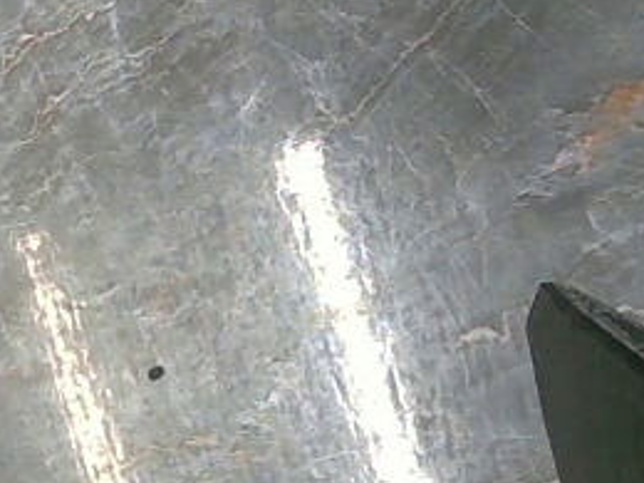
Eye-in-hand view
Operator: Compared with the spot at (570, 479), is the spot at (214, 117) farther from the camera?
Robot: yes
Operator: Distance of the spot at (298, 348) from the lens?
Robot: 26.4 centimetres
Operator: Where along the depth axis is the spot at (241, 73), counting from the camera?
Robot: 25.2 centimetres
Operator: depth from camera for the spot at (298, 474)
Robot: 27.3 centimetres
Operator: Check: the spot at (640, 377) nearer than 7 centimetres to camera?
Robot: no
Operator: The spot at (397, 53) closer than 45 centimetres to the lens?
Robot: yes
